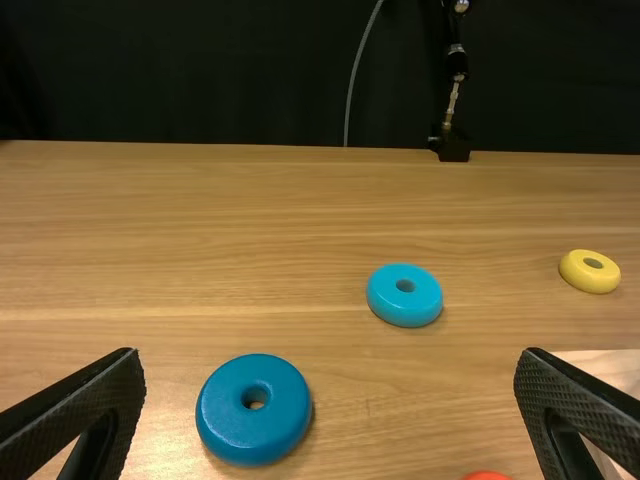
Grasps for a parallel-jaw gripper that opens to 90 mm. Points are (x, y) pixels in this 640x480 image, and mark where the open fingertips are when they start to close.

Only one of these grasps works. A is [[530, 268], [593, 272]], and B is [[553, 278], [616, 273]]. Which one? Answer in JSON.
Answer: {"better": "B", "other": "finger_hits_object"}

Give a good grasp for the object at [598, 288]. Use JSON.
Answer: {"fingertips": [[548, 260], [628, 295]]}

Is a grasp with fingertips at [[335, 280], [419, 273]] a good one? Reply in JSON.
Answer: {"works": false, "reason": "slips"}

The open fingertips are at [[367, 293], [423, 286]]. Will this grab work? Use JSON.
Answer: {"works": false, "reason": "too_narrow"}

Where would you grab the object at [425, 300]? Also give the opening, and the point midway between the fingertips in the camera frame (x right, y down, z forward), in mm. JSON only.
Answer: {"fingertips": [[354, 287], [454, 314]], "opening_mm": 83, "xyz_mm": [66, 52, 323]}

